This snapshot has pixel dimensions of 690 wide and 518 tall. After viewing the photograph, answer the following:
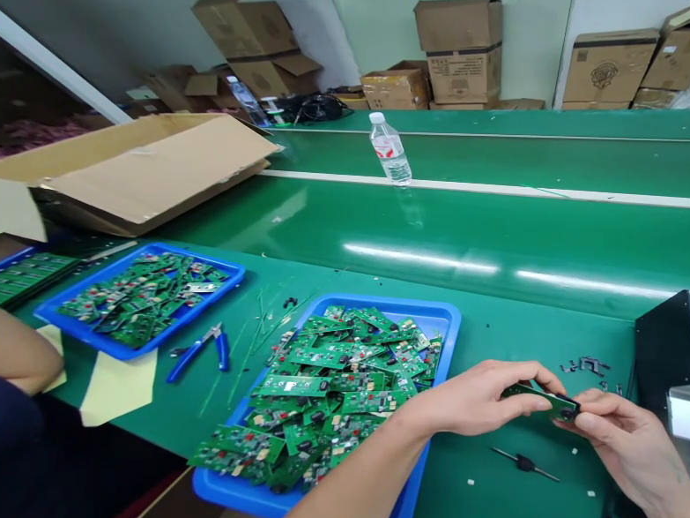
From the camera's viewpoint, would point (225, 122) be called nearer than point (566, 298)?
No

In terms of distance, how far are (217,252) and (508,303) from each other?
686mm

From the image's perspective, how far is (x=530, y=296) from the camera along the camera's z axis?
0.404 metres

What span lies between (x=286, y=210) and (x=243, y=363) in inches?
33.50

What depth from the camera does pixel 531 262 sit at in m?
0.548

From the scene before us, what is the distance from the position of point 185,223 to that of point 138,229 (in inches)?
5.18

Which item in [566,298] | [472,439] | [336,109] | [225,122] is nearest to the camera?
[472,439]

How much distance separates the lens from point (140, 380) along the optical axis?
0.621 metres

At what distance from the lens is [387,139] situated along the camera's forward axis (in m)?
0.737

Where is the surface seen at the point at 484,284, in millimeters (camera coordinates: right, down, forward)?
(249, 63, 466)

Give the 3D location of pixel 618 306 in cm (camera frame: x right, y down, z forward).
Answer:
(42.6, 10.2, 31.8)

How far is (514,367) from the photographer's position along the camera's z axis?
0.757 ft

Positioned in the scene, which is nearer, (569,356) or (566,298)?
(569,356)

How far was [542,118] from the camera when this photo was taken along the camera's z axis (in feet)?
3.033

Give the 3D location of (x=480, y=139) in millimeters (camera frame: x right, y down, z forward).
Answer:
(426, -526, 839)

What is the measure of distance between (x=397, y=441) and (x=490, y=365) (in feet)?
0.384

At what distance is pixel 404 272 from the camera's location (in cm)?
55.9

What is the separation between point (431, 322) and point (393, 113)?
136.7 centimetres

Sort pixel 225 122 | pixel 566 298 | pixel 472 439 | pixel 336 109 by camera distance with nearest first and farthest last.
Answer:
pixel 472 439, pixel 566 298, pixel 225 122, pixel 336 109

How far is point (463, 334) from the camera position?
40.5 centimetres

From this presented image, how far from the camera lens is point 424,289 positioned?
1.620 ft

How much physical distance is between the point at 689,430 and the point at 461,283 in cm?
38.0
